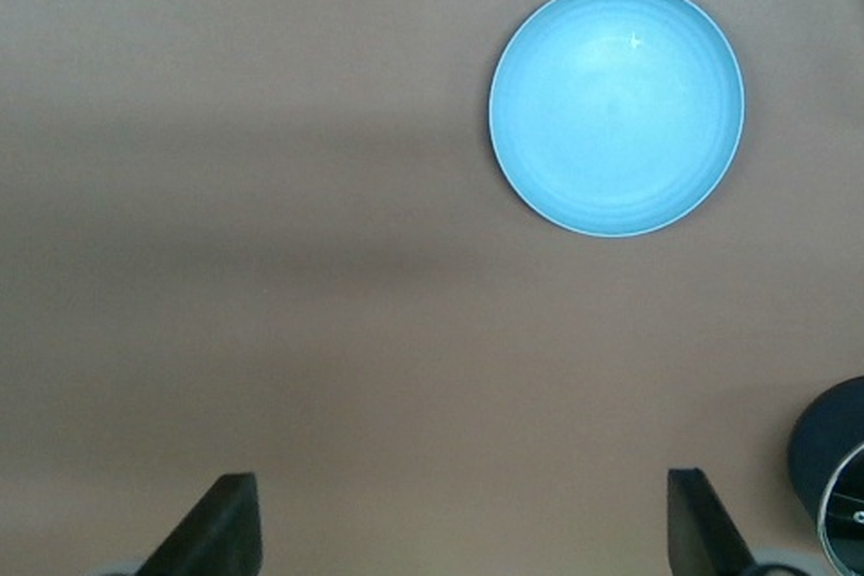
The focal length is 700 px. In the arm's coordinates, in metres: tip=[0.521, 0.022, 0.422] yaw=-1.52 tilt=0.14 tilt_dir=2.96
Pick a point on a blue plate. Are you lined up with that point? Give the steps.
Blue plate: at (617, 88)
Going straight down, the gripper lands at: (508, 176)
Gap right in the image ≈ 0.088 m
Gap up in the image ≈ 0.068 m
Image right, in the arm's axes = (cos(yaw), sin(yaw)) = (cos(-1.52), sin(-1.52)) = (0.051, -0.999)
Image up, in the arm's axes = (-sin(yaw), cos(yaw)) = (0.999, 0.051)
Move = gap right × image right + gap up × image up = 0.088 × (0.051, -0.999) + 0.068 × (0.999, 0.051) = (0.072, -0.084) m
Goal = tip + move = (0.521, 0.022) + (0.072, -0.084) = (0.593, -0.062) m
Distance to move = √(0.072² + (-0.084)²) = 0.111 m
Lined up (within 0.02 m)? 0.111 ≥ 0.02, so no
